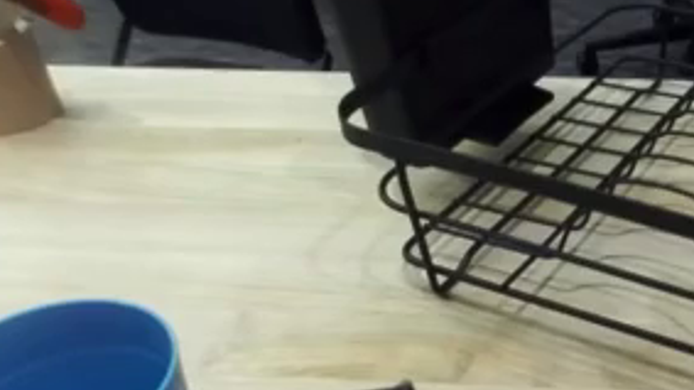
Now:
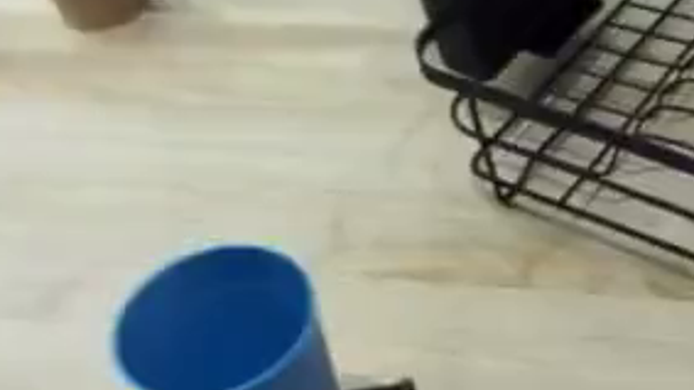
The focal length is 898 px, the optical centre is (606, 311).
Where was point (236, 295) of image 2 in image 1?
[83, 365]
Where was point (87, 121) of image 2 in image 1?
out of view
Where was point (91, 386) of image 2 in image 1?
out of view
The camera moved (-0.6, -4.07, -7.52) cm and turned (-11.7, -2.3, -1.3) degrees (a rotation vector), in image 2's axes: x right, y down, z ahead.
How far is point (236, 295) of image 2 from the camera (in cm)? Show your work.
Same point in image 1: (83, 365)
Lens distortion: small
Without the rotation = (83, 365) rotated by (11.7, 2.3, 1.3) degrees = (126, 170)
Disparity in y = 170 - 295 = -125 px
Pixels from centre = 170 - 311 = -141 px
Depth = (focal length * move down - pixels from centre * move ahead) / disparity = (898 * (-4.07) - (-141) * (-7.52)) / (-125) = (-3654.86 - 1060.32) / (-125) = -4715.18 / (-125) = 37.7 cm
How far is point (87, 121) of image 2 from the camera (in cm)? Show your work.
Same point in image 1: out of view, so can't triangulate
Depth ~ 57.4 cm
